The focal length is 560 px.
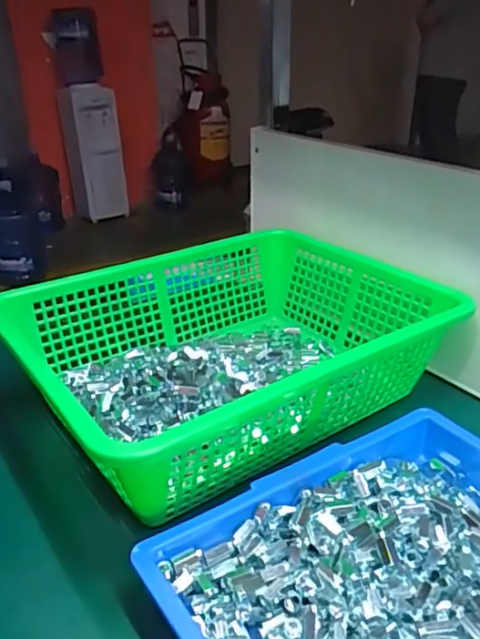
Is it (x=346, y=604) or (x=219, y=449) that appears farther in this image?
(x=219, y=449)

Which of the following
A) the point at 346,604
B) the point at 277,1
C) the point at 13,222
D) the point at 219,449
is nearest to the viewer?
the point at 346,604

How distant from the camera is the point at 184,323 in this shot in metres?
0.682

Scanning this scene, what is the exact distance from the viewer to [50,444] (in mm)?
524

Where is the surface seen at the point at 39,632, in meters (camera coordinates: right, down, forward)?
(-0.129, 0.202, 0.359)

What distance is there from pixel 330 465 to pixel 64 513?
0.219 meters

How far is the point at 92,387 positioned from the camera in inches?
21.51

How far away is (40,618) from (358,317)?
44.3 cm

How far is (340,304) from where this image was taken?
0.680 metres

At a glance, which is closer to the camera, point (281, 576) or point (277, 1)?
point (281, 576)

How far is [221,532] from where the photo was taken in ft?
1.280

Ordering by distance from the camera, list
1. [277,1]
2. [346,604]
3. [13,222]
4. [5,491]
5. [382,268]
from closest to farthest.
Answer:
[346,604] < [5,491] < [382,268] < [277,1] < [13,222]

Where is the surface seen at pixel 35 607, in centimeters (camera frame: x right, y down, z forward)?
(-13.8, 19.4, 37.5)

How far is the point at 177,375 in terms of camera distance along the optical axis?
540mm

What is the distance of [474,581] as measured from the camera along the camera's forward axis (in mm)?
346

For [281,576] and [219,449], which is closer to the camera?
[281,576]

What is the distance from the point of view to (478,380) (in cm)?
59.7

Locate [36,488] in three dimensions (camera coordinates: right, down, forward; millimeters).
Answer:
(-175, 145, 481)

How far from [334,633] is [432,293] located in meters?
0.355

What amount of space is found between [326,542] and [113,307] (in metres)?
0.356

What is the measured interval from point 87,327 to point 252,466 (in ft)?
0.844

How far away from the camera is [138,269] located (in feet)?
2.110

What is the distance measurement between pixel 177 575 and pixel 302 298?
0.428 metres
